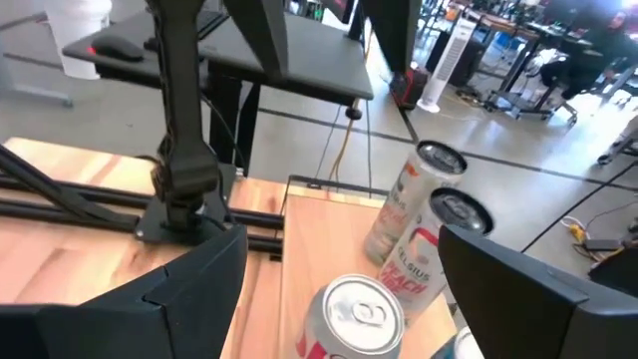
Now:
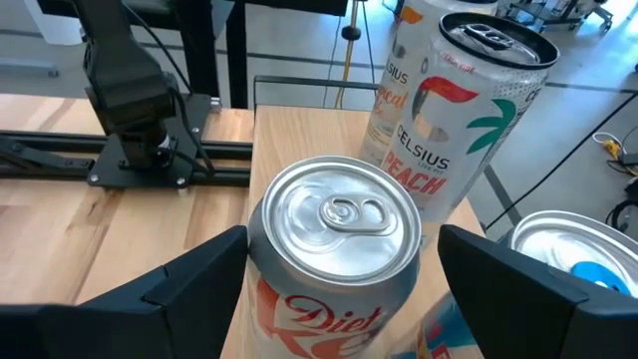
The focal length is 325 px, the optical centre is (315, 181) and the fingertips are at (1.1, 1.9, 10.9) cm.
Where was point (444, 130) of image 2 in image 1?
[426, 257]
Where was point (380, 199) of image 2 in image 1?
[383, 306]
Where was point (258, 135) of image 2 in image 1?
[289, 226]
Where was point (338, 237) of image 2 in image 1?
[360, 325]
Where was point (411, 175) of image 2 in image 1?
[404, 280]
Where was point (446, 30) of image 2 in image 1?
[432, 202]
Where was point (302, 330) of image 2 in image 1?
out of view
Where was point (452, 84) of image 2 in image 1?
[433, 236]
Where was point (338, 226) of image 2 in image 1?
[360, 319]
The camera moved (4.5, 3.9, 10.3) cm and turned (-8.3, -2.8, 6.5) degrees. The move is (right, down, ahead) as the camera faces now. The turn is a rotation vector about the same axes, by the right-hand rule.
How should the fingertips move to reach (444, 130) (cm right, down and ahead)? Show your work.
Match in image 1: (426, 257)
Lens distortion: small
Without the rotation = (426, 257) rotated by (8.3, 2.8, -6.5) degrees = (447, 196)
Shift in y = 196 - 130 = 66 px
Pixels from centre = 196 - 181 = 15 px
Depth = (focal length × move down - pixels from centre × move ahead) / shift = (325 × 3.9 - 15 × 10.3) / 66 = (1267.5 - 154.5) / 66 = 1113 / 66 = 16.9 cm
Right of the camera = (x - centre x) × depth / focal length = (444 - 315) × 16.9 / 325 = 6.7 cm
Down from the camera = (y - centre y) × depth / focal length = (130 - 181) × 16.9 / 325 = -2.7 cm
From the fingertips = (right, down, depth) - fingertips = (6.7, -2.7, 16.9) - (1.1, 1.9, 10.9) = (5.6, -4.6, 6.0) cm
Would the fingertips close on that exact spot? no
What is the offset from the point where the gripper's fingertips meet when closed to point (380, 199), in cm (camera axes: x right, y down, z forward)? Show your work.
Match in image 1: (383, 306)
Lens distortion: small
Without the rotation = (383, 306) rotated by (8.3, 2.8, -6.5) degrees = (407, 247)
Shift in y = 247 - 199 = 48 px
Pixels from centre = 247 - 181 = 66 px
Depth = (focal length × move down - pixels from centre × move ahead) / shift = (325 × 3.9 - 66 × 10.3) / 48 = (1267.5 - 679.8) / 48 = 587.7 / 48 = 12.2 cm
Right of the camera = (x - centre x) × depth / focal length = (380 - 315) × 12.2 / 325 = 2.4 cm
Down from the camera = (y - centre y) × depth / focal length = (199 - 181) × 12.2 / 325 = 0.7 cm
From the fingertips = (right, down, depth) - fingertips = (2.4, 0.7, 12.2) - (1.1, 1.9, 10.9) = (1.3, -1.2, 1.3) cm
Would the fingertips close on that exact spot? no
